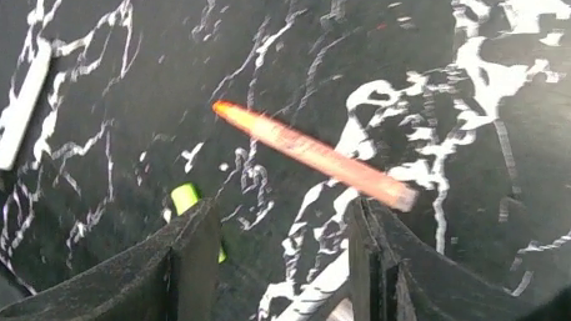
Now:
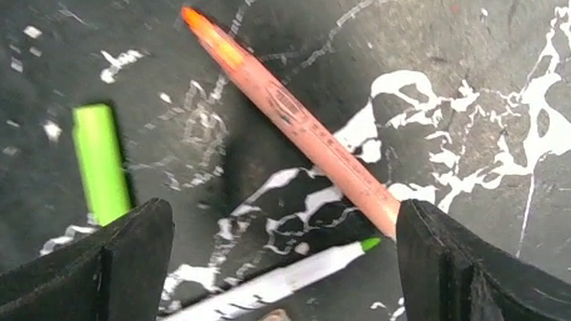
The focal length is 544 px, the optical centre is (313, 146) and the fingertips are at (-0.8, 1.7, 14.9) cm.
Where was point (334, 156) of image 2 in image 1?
[336, 166]
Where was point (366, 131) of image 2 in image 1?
[357, 137]
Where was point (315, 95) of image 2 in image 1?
[314, 126]
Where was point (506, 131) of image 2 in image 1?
[458, 95]
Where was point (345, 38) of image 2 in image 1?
[318, 79]
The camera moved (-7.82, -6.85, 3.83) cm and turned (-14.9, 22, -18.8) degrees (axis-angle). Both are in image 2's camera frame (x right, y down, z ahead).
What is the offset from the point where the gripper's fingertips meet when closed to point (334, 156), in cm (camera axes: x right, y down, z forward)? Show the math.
Same point in image 1: (336, 166)
Lens distortion: small
With the camera's turn undone = (336, 166) rotated by (14.9, -22, 18.8) degrees = (136, -10)
Parallax in x = 136 - 334 = -198 px
Pixels from centre = 136 - 313 = -177 px
Depth = (focal length · move right - pixels from centre · move ahead) / parallax = (544 · (-7.82) - (-177) · 3.83) / (-198) = (-4254.08 - (-677.91)) / (-198) = -3576.17 / (-198) = 18.1 cm
Right of the camera = (x - centre x) · depth / focal length = (334 - 313) · 18.1 / 544 = 0.7 cm
Down from the camera = (y - centre y) · depth / focal length = (156 - 146) · 18.1 / 544 = 0.3 cm
From the fingertips = (right, down, depth) - fingertips = (0.7, 0.3, 18.1) - (-0.8, 1.7, 14.9) = (1.5, -1.4, 3.2) cm
Between the fingers? no
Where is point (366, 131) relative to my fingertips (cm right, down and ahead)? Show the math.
Same point in image 1: (357, 137)
Lens distortion: small
With the camera's turn undone = (357, 137) rotated by (14.9, -22, 18.8) degrees = (169, -31)
Parallax in x = 169 - 366 = -197 px
Pixels from centre = 169 - 313 = -144 px
Depth = (focal length · move right - pixels from centre · move ahead) / parallax = (544 · (-7.82) - (-144) · 3.83) / (-197) = (-4254.08 - (-551.52)) / (-197) = -3702.56 / (-197) = 18.8 cm
Right of the camera = (x - centre x) · depth / focal length = (366 - 313) · 18.8 / 544 = 1.8 cm
Down from the camera = (y - centre y) · depth / focal length = (131 - 146) · 18.8 / 544 = -0.5 cm
From the fingertips = (right, down, depth) - fingertips = (1.8, -0.5, 18.8) - (-0.8, 1.7, 14.9) = (2.6, -2.2, 3.9) cm
Between the fingers? no
